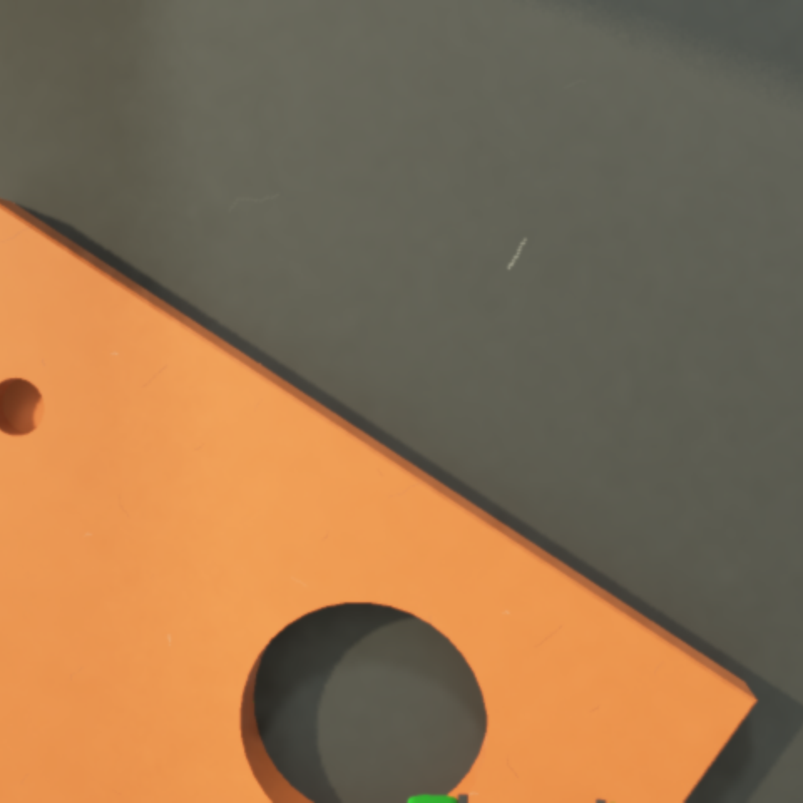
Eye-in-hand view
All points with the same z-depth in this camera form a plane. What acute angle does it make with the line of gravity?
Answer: 83°.
